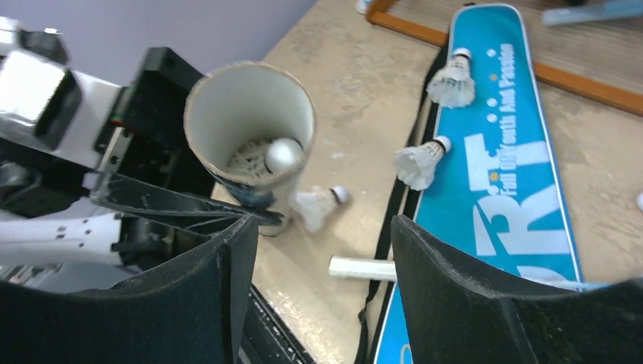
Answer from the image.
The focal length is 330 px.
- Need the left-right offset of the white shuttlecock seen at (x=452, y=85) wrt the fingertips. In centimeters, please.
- 17.8cm right, more or less.
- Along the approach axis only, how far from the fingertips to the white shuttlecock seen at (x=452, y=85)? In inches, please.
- Approx. 12.7in.
